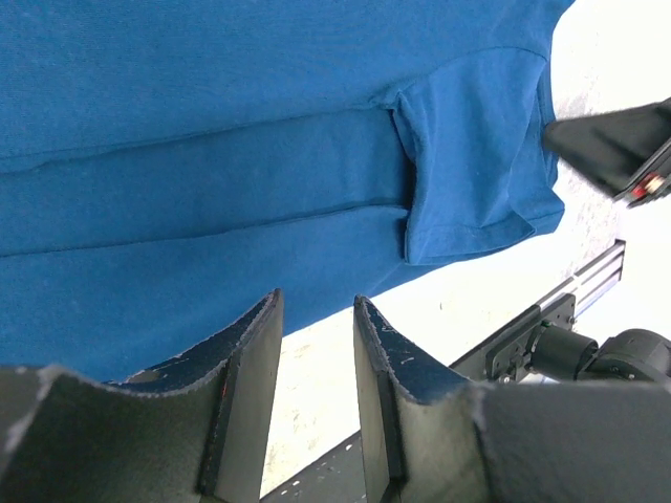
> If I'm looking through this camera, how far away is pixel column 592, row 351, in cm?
46.5 cm
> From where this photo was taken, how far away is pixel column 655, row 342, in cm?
42.6 cm
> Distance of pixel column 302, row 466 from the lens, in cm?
31.2 cm
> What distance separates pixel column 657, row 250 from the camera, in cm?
63.4 cm
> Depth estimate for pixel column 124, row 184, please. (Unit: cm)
18.6 cm
